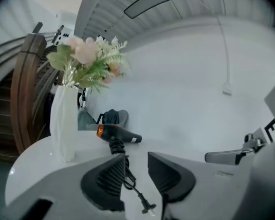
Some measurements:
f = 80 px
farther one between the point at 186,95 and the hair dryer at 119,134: point at 186,95
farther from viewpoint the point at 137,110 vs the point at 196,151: point at 137,110
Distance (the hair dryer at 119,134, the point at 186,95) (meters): 0.727
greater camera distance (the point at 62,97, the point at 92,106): point at 92,106
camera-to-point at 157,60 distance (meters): 1.000
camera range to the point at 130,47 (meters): 1.530
